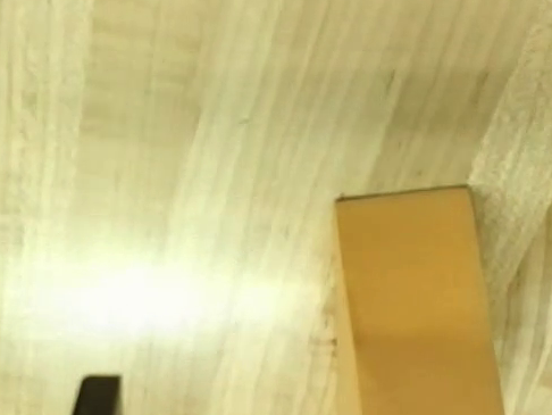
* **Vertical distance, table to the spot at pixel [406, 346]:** 3.2 centimeters
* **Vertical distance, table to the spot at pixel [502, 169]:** 0.0 centimeters
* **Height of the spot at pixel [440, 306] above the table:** 2.5 centimeters
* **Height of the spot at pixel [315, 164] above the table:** 0.0 centimeters
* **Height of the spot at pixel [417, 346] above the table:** 3.2 centimeters
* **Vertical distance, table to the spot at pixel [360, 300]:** 2.2 centimeters
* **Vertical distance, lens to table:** 21.1 centimeters
